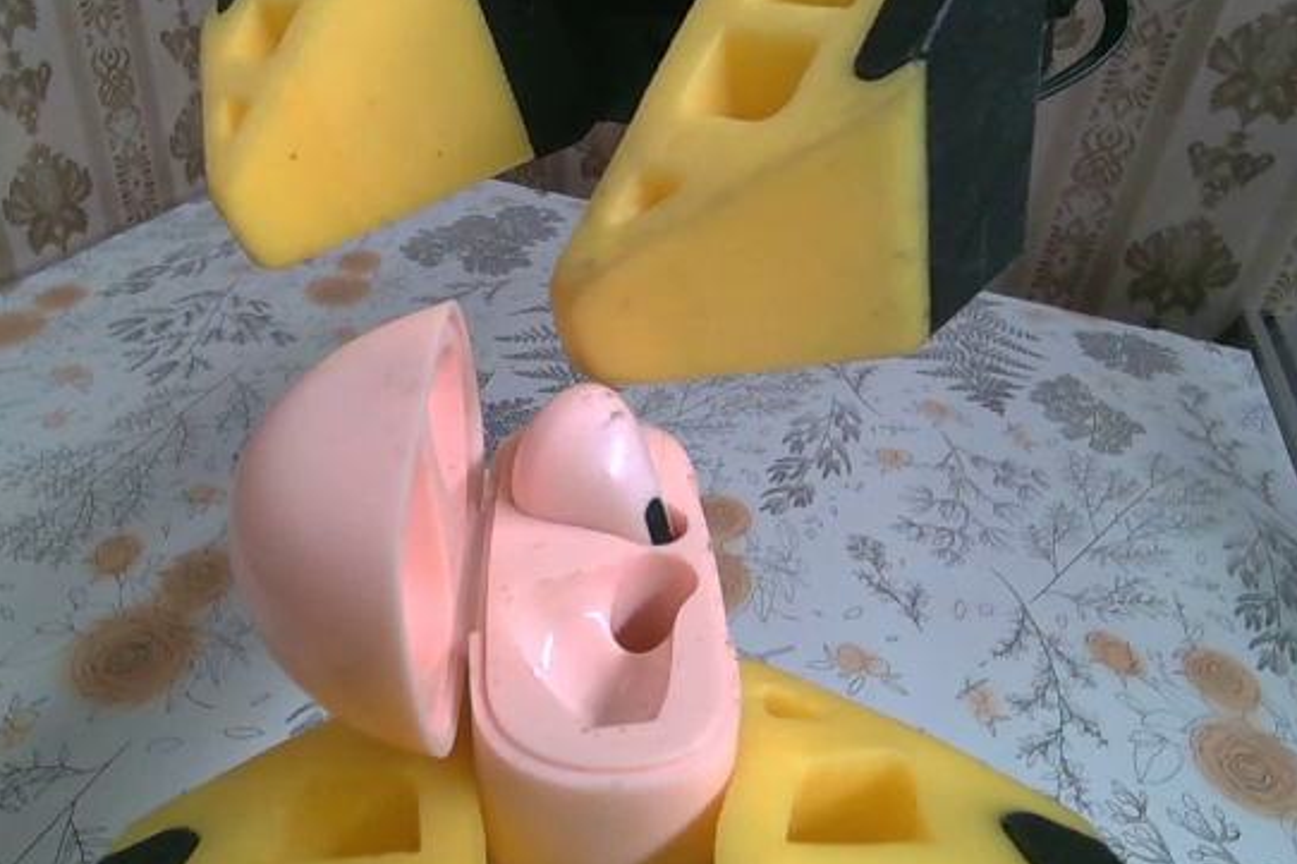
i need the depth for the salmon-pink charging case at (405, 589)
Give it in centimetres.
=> 5.9 centimetres.
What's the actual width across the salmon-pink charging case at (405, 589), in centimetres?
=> 4.4 centimetres.
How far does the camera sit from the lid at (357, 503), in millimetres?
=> 61 millimetres.
